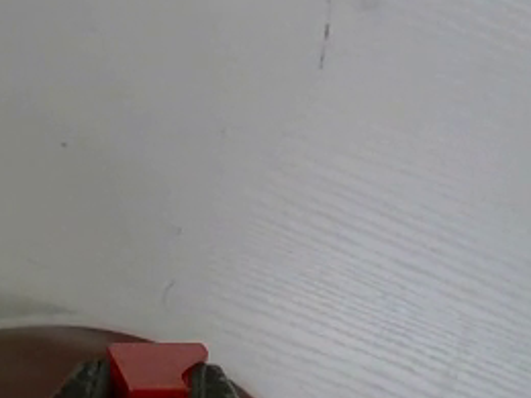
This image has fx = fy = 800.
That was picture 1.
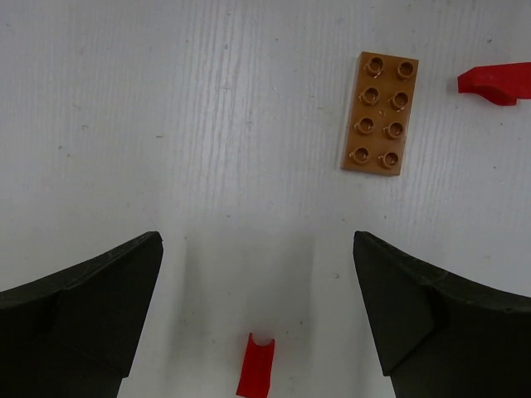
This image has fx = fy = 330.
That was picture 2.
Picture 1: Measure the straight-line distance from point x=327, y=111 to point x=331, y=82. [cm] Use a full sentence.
Point x=327, y=111 and point x=331, y=82 sit about 1.0 cm from each other.
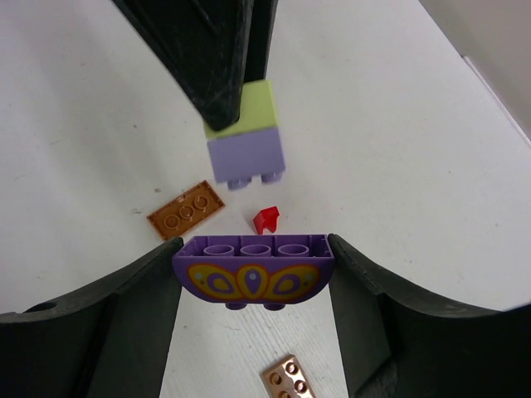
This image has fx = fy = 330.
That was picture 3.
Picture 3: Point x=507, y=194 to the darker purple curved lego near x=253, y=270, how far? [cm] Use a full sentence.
Going straight from point x=507, y=194 to the darker purple curved lego near x=253, y=270 covers 44.1 cm.
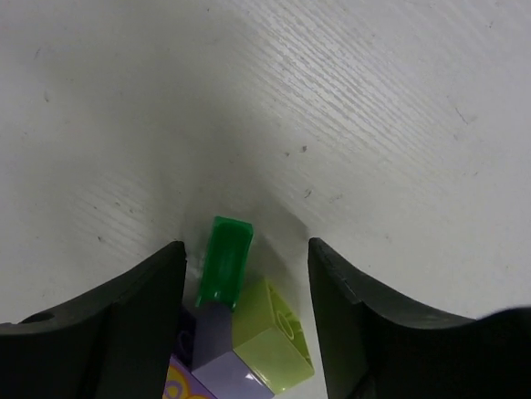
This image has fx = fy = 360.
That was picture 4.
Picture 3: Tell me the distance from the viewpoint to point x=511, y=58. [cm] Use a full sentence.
From where the picture was taken, point x=511, y=58 is about 47.7 cm away.
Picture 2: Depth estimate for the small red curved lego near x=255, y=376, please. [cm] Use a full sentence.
From where the picture was taken, the small red curved lego near x=255, y=376 is about 16.9 cm away.
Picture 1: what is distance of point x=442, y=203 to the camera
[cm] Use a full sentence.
Point x=442, y=203 is at a depth of 29.6 cm.
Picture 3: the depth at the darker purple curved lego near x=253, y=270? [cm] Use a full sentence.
The image puts the darker purple curved lego near x=253, y=270 at a depth of 12.5 cm.
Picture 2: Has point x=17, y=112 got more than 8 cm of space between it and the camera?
Yep
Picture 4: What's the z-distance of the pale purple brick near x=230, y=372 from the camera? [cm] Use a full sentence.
The camera's distance to the pale purple brick near x=230, y=372 comes out to 14.1 cm.
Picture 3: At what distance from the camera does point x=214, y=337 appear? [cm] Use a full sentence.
Point x=214, y=337 lies at roughly 27.6 cm from the camera.
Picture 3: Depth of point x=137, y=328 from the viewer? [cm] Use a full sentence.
The range from the camera to point x=137, y=328 is 9.3 cm.
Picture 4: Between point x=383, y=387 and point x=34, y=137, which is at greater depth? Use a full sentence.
When point x=383, y=387 and point x=34, y=137 are compared by camera distance, the farther is point x=34, y=137.
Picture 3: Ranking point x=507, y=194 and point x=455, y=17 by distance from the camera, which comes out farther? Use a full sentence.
Of point x=507, y=194 and point x=455, y=17, the one sitting further away is point x=455, y=17.
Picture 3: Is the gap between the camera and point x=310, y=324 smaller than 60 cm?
Yep
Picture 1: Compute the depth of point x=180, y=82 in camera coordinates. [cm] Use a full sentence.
Point x=180, y=82 appears at a camera distance of 28.0 cm.
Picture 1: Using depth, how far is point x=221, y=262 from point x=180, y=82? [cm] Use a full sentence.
As the crow flies, point x=221, y=262 to point x=180, y=82 is 6.3 cm.
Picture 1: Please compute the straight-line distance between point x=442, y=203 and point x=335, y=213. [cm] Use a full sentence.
The real-world distance between point x=442, y=203 and point x=335, y=213 is approximately 4.0 cm.
